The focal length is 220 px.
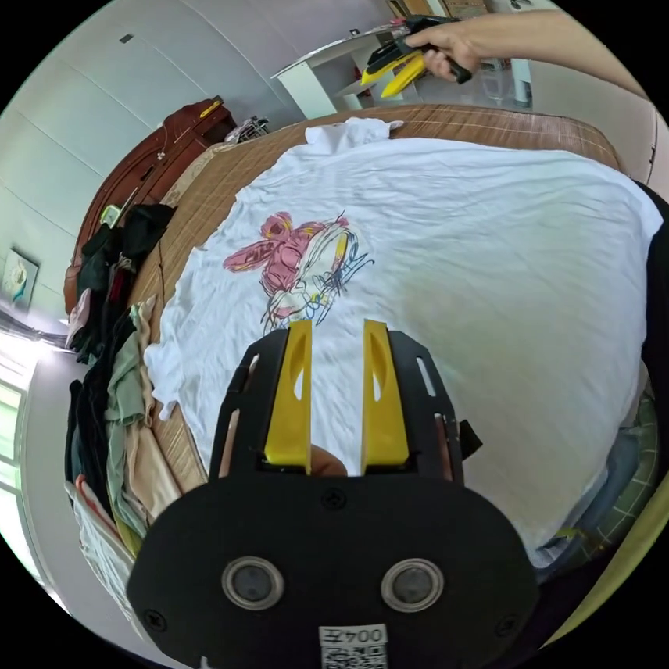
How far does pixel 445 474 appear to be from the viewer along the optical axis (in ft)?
0.18

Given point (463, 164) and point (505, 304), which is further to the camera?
point (463, 164)

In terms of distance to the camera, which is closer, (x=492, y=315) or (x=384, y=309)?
(x=492, y=315)

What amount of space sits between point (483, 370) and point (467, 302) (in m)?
0.07

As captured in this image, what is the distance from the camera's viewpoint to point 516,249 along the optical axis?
6.98 inches

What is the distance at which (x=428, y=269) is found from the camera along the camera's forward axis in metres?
0.23

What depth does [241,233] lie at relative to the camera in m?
0.48

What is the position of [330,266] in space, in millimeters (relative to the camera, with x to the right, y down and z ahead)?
(-5, -97, 308)

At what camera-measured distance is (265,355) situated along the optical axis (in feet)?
0.31

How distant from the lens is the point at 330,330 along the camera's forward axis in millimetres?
272

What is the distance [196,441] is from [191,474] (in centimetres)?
7.8

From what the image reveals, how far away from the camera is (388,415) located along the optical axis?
0.241ft

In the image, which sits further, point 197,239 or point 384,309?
point 197,239

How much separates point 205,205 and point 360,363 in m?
1.07

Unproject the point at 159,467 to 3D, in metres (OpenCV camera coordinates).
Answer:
(-0.402, 0.310, 0.357)

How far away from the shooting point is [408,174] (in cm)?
29.9

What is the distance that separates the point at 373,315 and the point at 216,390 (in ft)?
0.92

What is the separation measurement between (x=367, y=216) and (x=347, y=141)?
27.7cm

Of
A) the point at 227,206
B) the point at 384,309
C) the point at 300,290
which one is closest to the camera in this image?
the point at 384,309

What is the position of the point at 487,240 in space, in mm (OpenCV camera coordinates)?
(175, -106, 203)

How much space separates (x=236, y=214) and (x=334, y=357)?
0.54 meters

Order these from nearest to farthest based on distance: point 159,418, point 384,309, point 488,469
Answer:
point 488,469
point 384,309
point 159,418

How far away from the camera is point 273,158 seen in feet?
2.05
